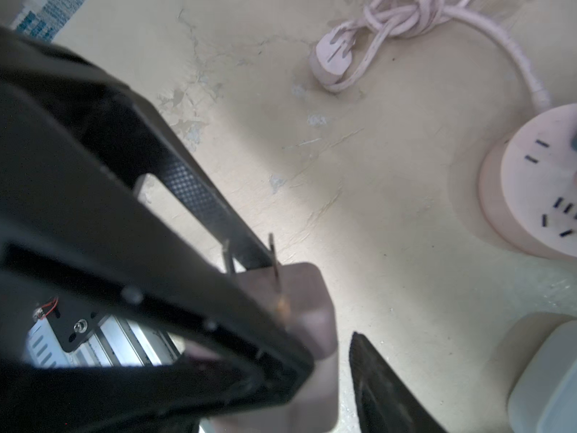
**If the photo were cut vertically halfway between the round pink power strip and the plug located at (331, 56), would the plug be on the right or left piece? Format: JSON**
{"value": "left"}

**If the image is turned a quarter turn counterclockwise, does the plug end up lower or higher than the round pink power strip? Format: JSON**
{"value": "lower"}

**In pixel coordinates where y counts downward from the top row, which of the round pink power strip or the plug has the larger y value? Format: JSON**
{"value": "the round pink power strip"}

